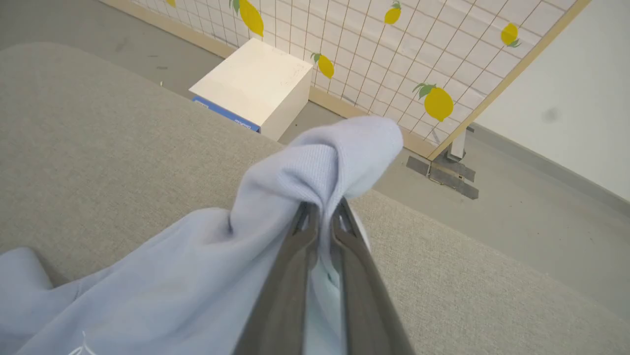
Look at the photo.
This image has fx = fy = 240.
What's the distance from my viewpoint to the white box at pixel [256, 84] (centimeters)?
Approximately 67.4cm
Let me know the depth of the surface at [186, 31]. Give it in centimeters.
Approximately 88.4cm
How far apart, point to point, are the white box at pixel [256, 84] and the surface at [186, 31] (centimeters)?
Approximately 47.0cm
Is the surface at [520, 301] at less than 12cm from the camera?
No
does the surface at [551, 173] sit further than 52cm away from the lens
Yes
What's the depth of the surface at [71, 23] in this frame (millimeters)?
Approximately 919mm
